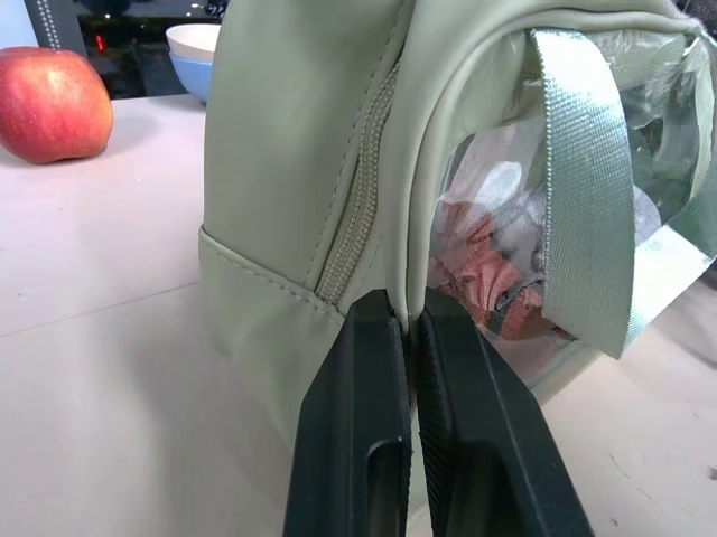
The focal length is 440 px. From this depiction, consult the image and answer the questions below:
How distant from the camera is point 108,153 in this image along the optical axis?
38.5 centimetres

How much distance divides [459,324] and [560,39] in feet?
0.212

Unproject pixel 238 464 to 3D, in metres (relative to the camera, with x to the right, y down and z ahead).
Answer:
(-0.045, 0.071, 0.160)

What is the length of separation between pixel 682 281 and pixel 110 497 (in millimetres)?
213

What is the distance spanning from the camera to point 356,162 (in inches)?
3.91

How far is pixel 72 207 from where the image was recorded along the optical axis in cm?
30.6

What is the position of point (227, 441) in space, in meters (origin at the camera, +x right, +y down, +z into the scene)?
(-0.051, 0.066, 0.168)

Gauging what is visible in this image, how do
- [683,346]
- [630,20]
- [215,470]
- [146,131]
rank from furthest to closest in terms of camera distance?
[146,131], [683,346], [215,470], [630,20]

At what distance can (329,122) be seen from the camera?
0.344ft

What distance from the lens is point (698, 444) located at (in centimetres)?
18.7

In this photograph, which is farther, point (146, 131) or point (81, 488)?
point (146, 131)

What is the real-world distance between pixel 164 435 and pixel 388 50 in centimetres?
15.8

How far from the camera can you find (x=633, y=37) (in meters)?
0.119

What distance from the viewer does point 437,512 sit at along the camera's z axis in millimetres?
68

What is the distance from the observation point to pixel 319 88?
0.345ft

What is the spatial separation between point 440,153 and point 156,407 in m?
0.159

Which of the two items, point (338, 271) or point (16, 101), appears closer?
point (338, 271)

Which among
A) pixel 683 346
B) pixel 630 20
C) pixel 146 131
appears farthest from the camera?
pixel 146 131

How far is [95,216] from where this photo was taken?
299mm

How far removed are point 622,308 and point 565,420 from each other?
0.316 ft

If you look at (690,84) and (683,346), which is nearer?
(690,84)

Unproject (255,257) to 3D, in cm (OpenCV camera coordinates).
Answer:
(-3.2, -0.4, 13.2)

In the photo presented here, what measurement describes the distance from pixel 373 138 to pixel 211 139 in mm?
55
